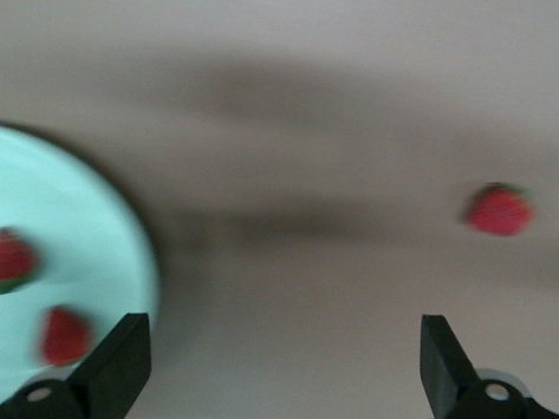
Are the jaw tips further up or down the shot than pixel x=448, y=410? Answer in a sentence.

The jaw tips are further up in the shot.

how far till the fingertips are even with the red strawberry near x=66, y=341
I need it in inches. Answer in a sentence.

The remaining forward travel before the fingers are even with the red strawberry near x=66, y=341 is 4.1 in.

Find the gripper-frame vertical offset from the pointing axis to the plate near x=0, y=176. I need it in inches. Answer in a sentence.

Viewed through the wrist-mounted camera, the plate near x=0, y=176 is displaced vertically from the gripper's boresight by 1.6 in up.

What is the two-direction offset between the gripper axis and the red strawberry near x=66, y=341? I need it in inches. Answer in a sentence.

Lining the jaws up with the red strawberry near x=66, y=341 requires a translation of 5.5 in left and 2.4 in down.

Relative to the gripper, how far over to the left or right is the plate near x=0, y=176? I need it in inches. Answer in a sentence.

The left-right offset of the plate near x=0, y=176 with respect to the end effector is 6.7 in left.

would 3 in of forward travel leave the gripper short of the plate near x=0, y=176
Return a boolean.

true

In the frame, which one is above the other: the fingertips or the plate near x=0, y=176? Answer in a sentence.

In the frame, the plate near x=0, y=176 is above the fingertips.

